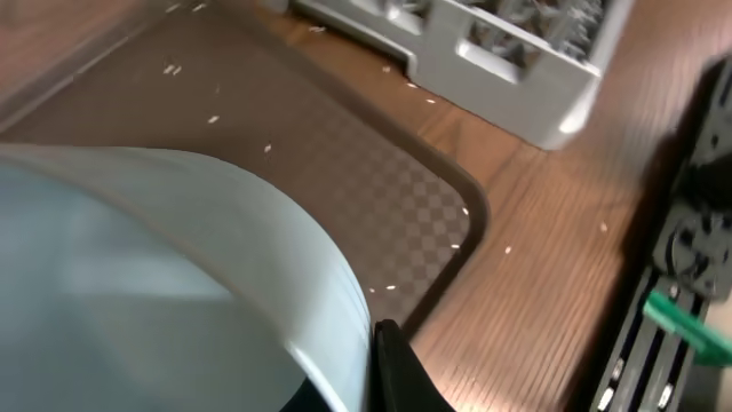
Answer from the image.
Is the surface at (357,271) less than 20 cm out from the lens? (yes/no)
No.
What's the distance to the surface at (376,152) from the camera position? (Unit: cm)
34.9 cm.
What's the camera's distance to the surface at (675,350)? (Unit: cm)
30.4 cm.
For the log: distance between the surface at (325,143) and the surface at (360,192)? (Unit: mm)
59 mm.
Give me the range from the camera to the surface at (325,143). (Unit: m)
0.347 m.
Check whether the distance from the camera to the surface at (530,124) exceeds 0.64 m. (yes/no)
No.
